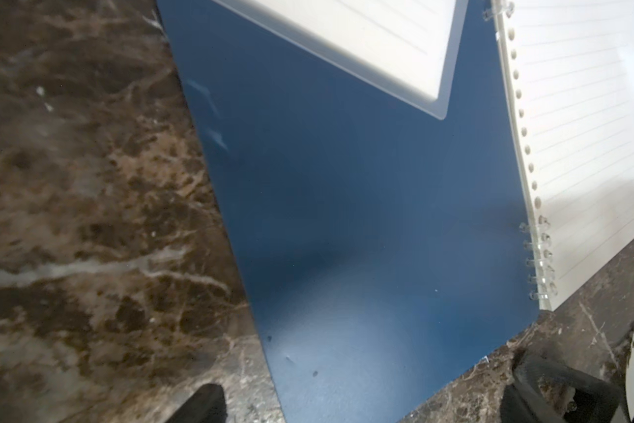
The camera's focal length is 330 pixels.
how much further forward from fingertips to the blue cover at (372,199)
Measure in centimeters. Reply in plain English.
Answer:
The forward distance from the fingertips along the gripper's pointing direction to the blue cover is 6.6 cm.
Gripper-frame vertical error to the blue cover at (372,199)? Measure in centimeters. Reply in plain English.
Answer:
The up/down offset of the blue cover at (372,199) from the tool axis, in the tool frame, is 3.0 cm up.
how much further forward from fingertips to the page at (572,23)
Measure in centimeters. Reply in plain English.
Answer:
The forward distance from the fingertips along the gripper's pointing direction to the page at (572,23) is 17.9 cm.
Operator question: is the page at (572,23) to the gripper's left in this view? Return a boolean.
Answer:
false
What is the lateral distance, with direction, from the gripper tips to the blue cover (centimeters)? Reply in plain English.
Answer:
The left-right offset of the blue cover with respect to the end effector is 0.5 cm right.
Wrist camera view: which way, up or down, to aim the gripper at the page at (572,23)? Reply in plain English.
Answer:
Per the wrist feed, pointing the jaws at the page at (572,23) needs a move up.
